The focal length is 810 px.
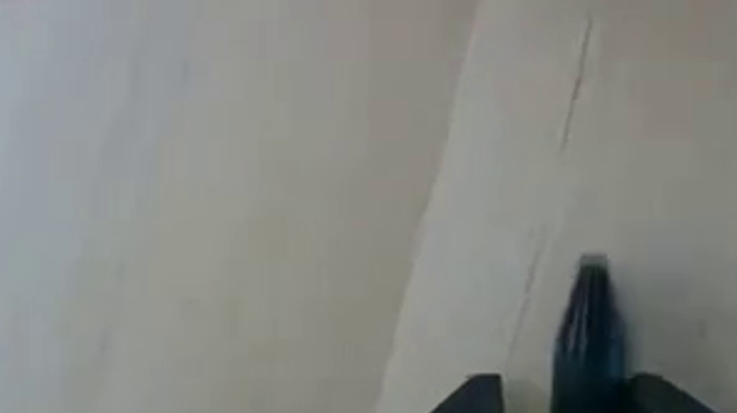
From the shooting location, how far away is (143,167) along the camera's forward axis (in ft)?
0.466

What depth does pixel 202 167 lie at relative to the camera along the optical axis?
0.138m

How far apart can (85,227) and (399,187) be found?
0.054 meters

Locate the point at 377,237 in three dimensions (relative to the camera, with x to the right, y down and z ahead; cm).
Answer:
(0.2, 0.5, 12.5)

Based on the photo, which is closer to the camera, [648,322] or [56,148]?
[648,322]

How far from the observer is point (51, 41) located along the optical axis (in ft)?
0.505

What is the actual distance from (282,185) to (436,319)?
0.034m

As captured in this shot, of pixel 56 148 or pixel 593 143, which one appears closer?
pixel 593 143

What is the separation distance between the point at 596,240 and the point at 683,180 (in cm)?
1.5

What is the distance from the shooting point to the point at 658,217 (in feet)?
0.366

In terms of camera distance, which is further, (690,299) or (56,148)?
(56,148)

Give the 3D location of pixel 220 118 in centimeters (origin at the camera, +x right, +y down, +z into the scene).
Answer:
(-2.3, -1.4, 13.9)

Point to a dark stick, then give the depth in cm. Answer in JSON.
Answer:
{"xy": [586, 347], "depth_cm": 10.2}

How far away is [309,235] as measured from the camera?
0.129m

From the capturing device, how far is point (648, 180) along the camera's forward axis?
11.3cm

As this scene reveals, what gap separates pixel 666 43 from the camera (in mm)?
117

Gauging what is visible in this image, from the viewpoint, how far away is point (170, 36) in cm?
14.6

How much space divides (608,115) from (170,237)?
72 millimetres
